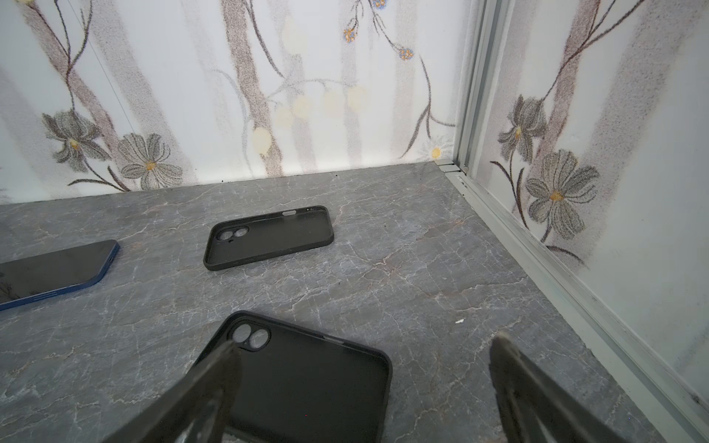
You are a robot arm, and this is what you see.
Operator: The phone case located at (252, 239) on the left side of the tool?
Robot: yes
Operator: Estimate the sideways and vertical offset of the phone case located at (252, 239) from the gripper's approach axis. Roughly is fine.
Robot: left 136 mm, down 82 mm
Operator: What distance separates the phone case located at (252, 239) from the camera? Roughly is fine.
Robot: 314 mm
